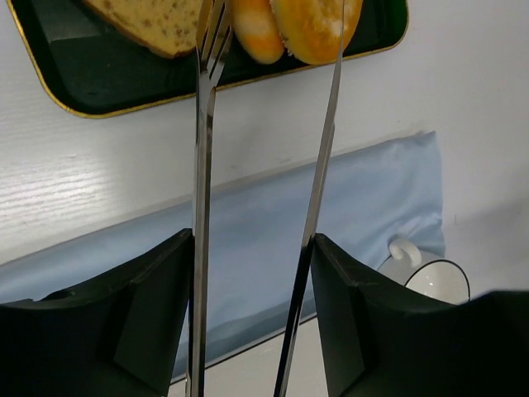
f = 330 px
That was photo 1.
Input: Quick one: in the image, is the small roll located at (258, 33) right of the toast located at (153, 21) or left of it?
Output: Right
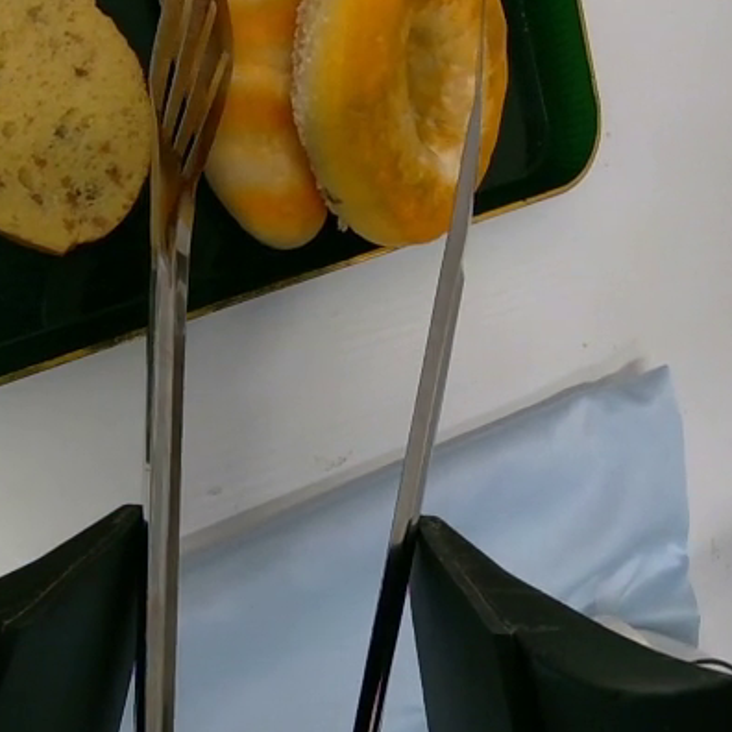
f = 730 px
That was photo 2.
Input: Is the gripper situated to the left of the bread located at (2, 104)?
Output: No
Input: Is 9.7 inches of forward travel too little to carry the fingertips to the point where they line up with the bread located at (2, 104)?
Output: No
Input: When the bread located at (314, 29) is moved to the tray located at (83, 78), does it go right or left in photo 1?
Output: Left
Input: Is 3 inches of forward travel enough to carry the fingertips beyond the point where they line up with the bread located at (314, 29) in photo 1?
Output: No
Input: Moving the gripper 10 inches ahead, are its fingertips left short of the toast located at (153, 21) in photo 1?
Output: No
